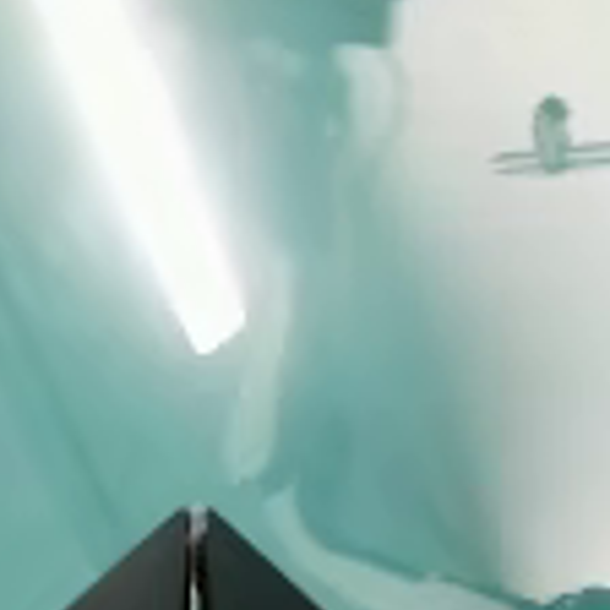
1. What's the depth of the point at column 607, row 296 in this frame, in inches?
That's 25.9 in.
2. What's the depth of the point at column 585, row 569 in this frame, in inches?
That's 25.2 in.
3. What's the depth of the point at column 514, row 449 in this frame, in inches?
That's 23.7 in.
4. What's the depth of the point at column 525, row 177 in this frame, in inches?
That's 24.1 in.
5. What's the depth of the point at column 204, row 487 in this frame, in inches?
That's 18.3 in.
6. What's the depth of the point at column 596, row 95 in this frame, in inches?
That's 25.8 in.
